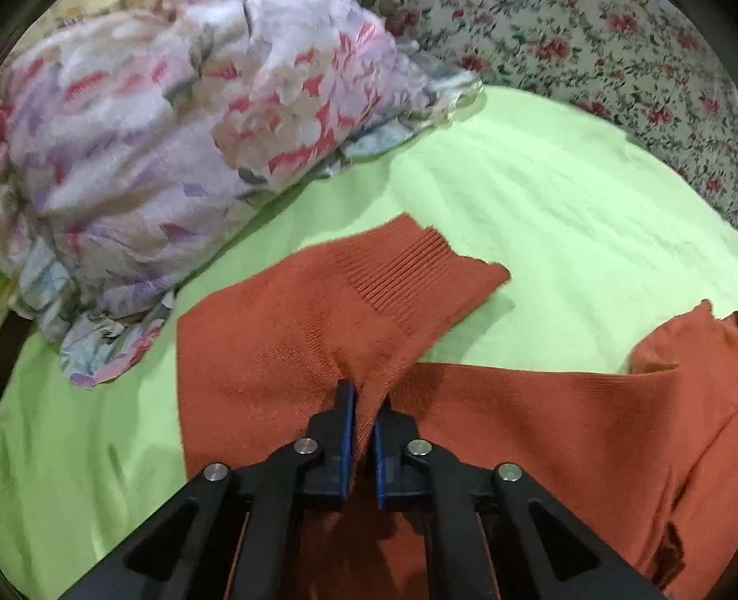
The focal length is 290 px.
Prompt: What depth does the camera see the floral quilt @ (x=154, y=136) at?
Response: 4.5 in

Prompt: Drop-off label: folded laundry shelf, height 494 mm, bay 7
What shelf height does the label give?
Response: 494 mm

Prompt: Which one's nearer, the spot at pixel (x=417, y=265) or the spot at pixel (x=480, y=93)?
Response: The spot at pixel (x=417, y=265)

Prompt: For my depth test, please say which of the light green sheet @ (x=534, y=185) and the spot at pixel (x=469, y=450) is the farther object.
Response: The light green sheet @ (x=534, y=185)

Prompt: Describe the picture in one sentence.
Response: A black two-fingered gripper is at a rust-orange garment with a ribbed cuff, lying on a light green sheet with floral fabrics behind it.

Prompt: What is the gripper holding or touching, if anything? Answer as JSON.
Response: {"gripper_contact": "rust-orange garment"}

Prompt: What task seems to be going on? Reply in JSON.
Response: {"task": "handling or folding a garment on a bed"}

